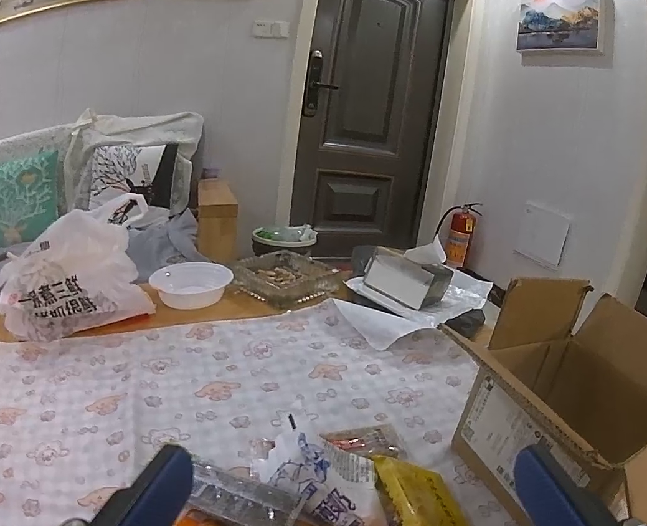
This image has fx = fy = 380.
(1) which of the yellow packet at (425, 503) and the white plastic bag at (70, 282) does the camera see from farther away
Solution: the white plastic bag
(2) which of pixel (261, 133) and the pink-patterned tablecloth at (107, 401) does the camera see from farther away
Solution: pixel (261, 133)
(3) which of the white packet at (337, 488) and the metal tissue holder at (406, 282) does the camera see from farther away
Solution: the metal tissue holder
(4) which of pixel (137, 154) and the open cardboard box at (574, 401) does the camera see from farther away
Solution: pixel (137, 154)
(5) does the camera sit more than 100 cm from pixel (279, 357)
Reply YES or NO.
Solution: NO
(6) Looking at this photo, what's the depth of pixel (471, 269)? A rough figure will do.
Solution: about 220 cm
